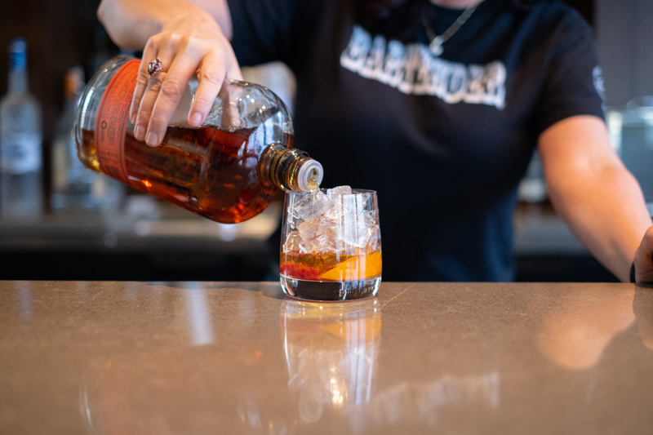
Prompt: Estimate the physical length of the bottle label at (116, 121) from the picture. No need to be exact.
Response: 105 millimetres

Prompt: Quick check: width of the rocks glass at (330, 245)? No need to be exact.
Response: 84 millimetres

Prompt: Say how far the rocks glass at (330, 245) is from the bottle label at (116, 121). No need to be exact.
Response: 232 millimetres

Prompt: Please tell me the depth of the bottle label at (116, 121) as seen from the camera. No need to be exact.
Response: 790 millimetres

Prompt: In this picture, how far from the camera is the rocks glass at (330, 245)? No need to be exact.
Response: 730 millimetres

